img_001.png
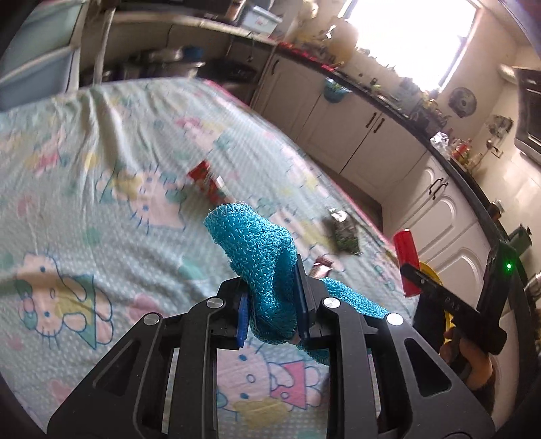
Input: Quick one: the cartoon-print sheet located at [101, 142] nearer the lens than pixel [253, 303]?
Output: No
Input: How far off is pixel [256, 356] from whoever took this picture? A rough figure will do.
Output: 148 millimetres
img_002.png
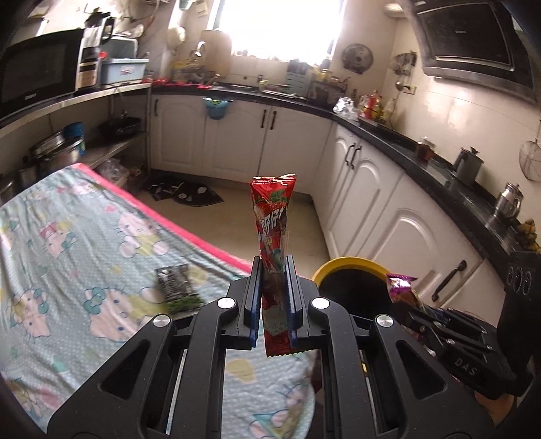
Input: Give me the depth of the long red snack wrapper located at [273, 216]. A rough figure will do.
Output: 108 millimetres
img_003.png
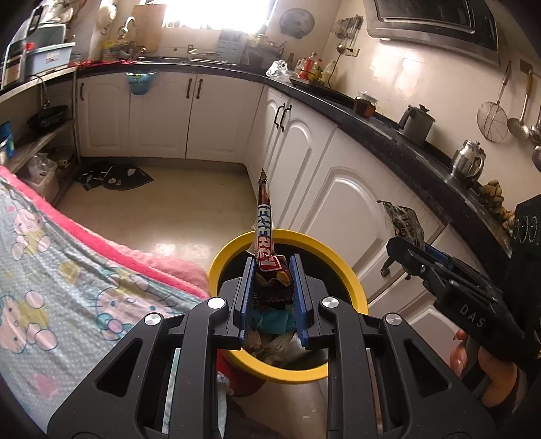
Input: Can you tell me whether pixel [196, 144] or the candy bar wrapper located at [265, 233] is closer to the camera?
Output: The candy bar wrapper located at [265, 233]
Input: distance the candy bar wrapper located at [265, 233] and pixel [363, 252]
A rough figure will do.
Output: 375 millimetres
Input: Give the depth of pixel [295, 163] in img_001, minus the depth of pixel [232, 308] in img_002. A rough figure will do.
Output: 288 millimetres
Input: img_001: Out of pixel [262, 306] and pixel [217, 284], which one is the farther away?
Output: Pixel [217, 284]
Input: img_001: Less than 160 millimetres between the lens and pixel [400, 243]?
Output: No
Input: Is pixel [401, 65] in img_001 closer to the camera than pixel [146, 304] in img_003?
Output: No
